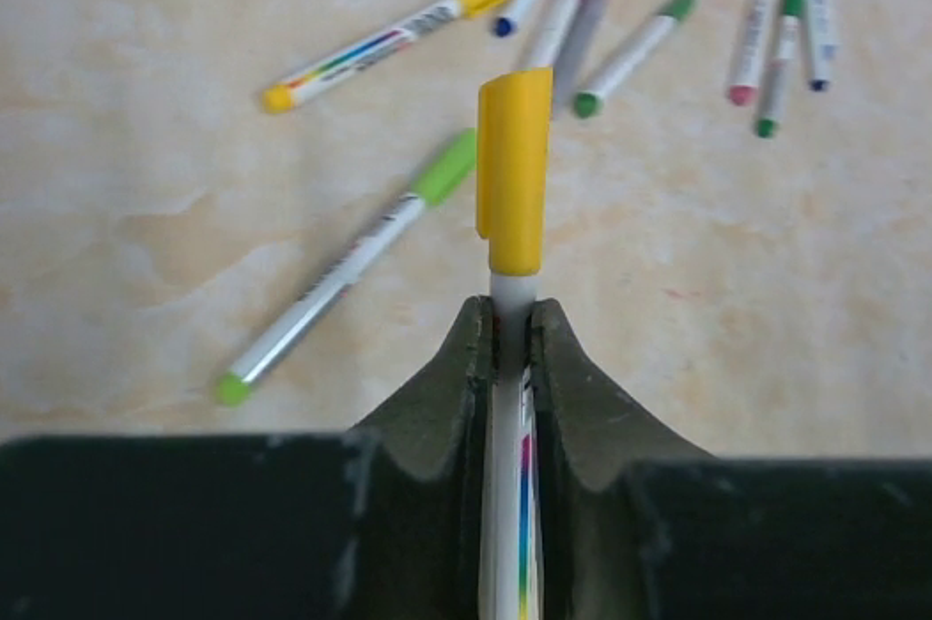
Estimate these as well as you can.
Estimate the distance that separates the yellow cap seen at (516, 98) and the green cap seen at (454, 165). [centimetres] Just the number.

15.1

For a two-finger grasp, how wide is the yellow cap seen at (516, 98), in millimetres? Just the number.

13

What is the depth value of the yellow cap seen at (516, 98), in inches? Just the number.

5.1

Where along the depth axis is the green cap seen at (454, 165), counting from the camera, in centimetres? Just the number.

27.8

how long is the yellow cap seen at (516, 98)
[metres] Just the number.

0.039

